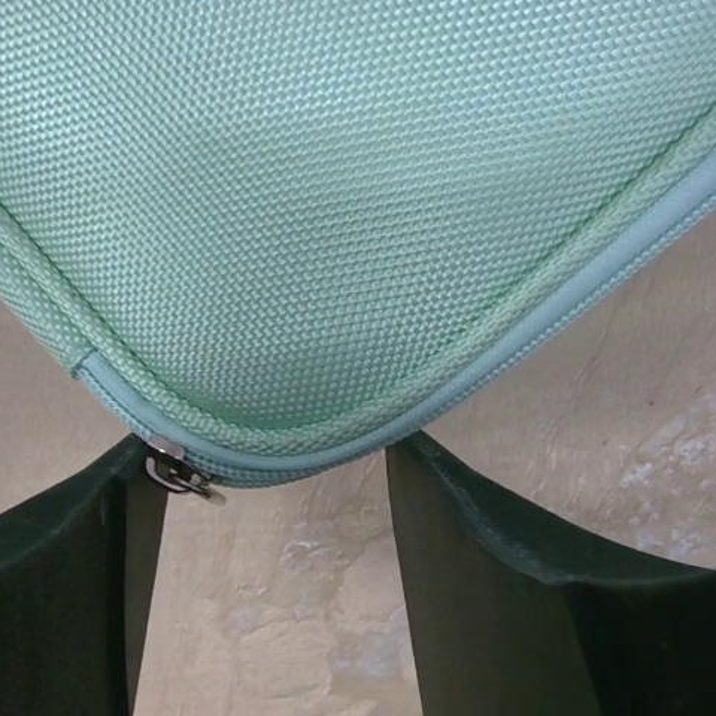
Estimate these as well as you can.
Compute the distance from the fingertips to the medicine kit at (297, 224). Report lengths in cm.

5.9 centimetres.

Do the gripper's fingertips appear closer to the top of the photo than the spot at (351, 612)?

Yes.

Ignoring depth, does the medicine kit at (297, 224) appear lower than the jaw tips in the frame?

No.

